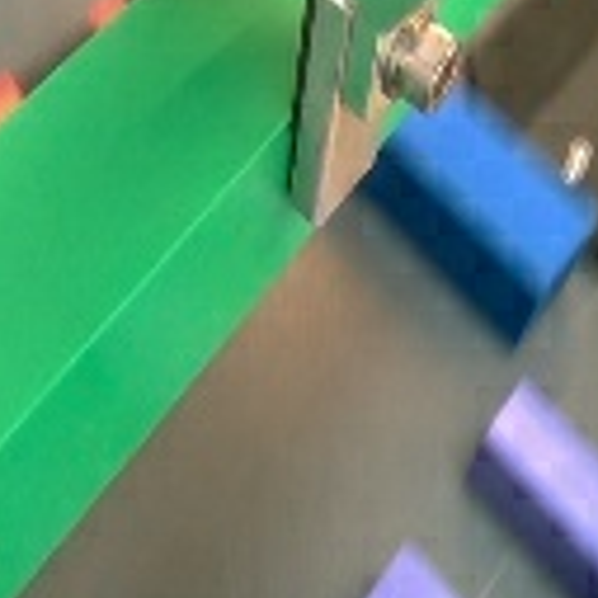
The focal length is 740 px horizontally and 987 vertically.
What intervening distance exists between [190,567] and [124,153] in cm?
16.0

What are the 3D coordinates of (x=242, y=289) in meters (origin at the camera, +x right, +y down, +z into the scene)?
(-0.012, -0.002, 0.154)

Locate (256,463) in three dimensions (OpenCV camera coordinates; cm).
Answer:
(-1.6, 4.6, 28.0)

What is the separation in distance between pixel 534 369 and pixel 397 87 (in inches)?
8.35

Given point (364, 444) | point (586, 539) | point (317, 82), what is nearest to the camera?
point (317, 82)

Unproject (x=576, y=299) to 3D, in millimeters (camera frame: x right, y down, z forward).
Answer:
(115, 0, 328)

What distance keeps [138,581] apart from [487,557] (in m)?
0.123

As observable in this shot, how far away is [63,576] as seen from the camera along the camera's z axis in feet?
0.834

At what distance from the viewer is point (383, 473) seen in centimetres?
28.5

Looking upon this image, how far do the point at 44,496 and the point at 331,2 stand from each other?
7.8 cm

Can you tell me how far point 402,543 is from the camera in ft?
0.902

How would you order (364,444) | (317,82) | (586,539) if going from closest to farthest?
1. (317,82)
2. (586,539)
3. (364,444)

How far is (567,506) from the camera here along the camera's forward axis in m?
0.255

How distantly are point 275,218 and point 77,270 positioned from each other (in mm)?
45

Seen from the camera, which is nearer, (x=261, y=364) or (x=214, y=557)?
(x=214, y=557)

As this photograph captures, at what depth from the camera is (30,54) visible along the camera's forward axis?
0.336 meters

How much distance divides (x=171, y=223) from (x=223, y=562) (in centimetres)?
16.0

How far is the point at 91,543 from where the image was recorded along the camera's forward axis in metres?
0.260

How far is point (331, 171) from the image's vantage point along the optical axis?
0.456ft

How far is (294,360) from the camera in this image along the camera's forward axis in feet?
0.985

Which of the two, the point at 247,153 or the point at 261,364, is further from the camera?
the point at 261,364

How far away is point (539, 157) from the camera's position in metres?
0.351
